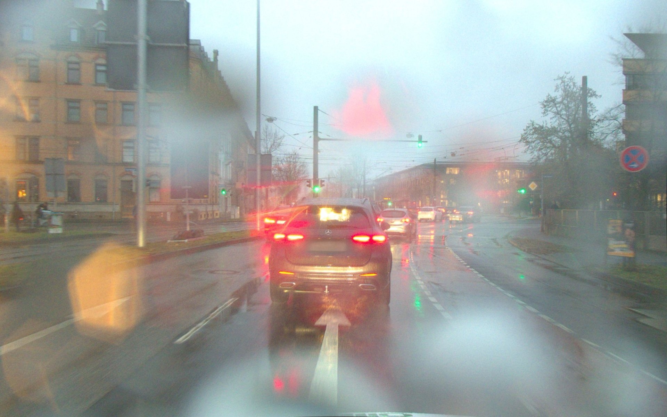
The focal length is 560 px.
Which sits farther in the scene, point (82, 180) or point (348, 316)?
point (82, 180)

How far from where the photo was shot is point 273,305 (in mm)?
7613

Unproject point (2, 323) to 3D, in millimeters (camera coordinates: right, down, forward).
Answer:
(-4209, 1409, 7009)

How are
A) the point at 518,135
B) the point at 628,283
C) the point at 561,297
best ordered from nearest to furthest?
the point at 561,297, the point at 628,283, the point at 518,135

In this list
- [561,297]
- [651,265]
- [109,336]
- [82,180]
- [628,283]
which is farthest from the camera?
[82,180]

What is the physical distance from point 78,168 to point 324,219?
49754 millimetres

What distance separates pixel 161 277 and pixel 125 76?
7830 mm

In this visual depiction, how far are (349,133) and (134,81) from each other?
37.6 feet

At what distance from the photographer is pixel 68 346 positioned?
605 centimetres

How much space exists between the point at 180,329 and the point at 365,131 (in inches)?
137

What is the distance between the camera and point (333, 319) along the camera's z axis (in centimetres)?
756

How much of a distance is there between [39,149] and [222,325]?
5052cm

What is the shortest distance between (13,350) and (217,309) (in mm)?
2836

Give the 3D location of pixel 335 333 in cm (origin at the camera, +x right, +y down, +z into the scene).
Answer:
(-4, 164, 753)

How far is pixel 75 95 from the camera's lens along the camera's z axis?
5126 cm

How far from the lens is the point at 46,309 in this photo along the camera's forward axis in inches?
314

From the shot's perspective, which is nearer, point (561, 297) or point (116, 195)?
point (561, 297)

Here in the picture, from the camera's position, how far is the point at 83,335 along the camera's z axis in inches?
259

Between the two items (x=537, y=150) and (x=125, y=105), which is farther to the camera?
(x=125, y=105)

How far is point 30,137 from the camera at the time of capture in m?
50.3

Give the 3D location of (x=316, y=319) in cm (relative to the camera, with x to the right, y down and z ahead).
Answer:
(-30, 148, 761)

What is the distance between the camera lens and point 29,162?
50.3 m

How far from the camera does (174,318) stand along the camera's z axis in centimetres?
747
